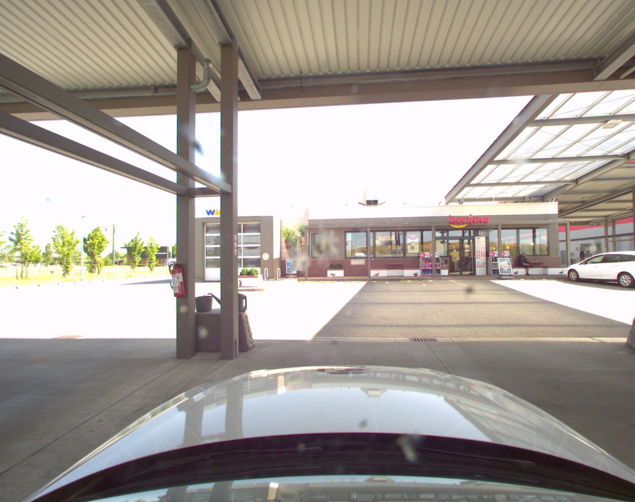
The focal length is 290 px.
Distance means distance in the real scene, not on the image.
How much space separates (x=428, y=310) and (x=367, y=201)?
1422 cm

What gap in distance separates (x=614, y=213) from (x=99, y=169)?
3872 centimetres

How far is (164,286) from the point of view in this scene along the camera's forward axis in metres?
16.0

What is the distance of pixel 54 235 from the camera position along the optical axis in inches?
1044

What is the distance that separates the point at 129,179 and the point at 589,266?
17736 millimetres

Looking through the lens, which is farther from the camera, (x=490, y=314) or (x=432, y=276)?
(x=432, y=276)

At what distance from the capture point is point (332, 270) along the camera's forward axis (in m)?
18.3

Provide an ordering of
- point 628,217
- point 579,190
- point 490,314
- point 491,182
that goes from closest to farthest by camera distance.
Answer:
point 490,314 → point 491,182 → point 579,190 → point 628,217

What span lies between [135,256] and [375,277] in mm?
38314

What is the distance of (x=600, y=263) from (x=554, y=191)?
17.9 ft

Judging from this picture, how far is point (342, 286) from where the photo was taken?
47.1 feet

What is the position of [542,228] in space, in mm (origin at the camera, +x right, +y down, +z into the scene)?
(14872, -1463, 18529)

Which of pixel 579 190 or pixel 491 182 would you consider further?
pixel 579 190

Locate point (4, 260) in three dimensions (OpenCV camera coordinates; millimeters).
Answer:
(-63255, 2037, 64381)

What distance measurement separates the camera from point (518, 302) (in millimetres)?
8545

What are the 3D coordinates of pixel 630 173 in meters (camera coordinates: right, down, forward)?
(19.51, -4.73, 17.08)

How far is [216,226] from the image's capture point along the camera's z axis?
21.4 metres

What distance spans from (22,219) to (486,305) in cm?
3626

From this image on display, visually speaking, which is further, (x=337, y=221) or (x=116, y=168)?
(x=337, y=221)

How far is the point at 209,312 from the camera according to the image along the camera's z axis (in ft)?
16.3

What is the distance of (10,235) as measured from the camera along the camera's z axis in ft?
89.1

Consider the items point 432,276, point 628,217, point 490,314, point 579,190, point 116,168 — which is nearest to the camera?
point 116,168

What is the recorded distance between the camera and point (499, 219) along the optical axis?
17362 mm
